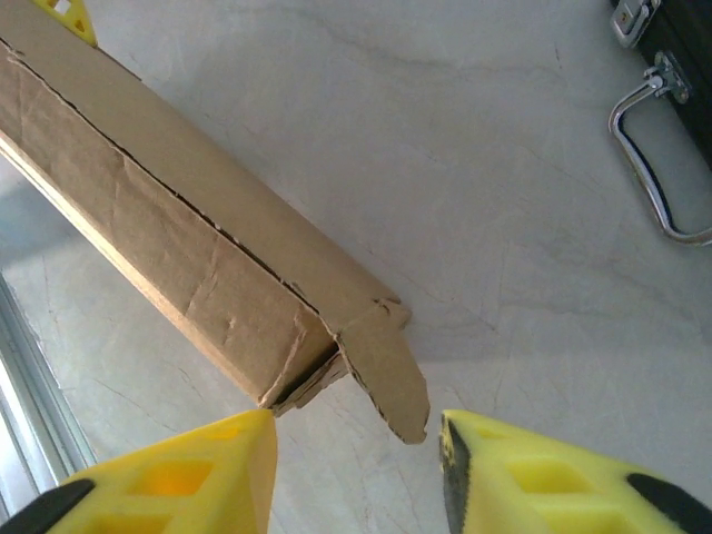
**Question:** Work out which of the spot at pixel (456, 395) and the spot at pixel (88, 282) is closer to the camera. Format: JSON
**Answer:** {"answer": "spot at pixel (456, 395)"}

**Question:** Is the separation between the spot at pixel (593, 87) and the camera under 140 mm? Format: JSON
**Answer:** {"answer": false}

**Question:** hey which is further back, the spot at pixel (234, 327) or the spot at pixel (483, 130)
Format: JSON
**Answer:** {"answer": "spot at pixel (483, 130)"}

